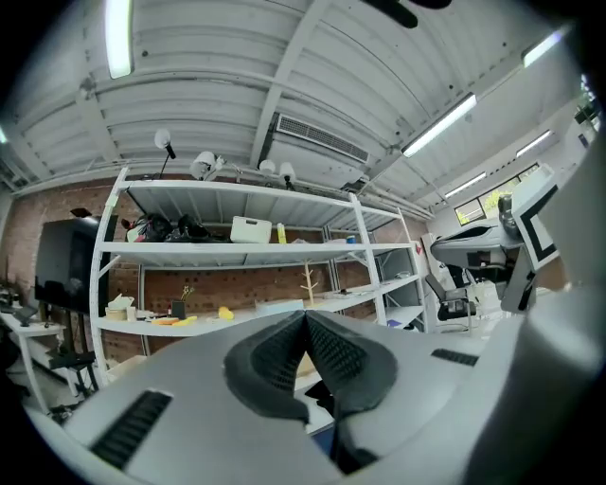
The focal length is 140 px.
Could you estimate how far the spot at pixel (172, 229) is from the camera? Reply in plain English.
82.1 cm, roughly.
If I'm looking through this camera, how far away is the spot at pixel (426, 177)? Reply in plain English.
Somewhere near 236.9 cm.
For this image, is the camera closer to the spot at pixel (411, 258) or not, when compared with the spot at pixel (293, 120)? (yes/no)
No
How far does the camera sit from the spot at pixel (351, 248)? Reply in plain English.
111.2 cm, roughly.
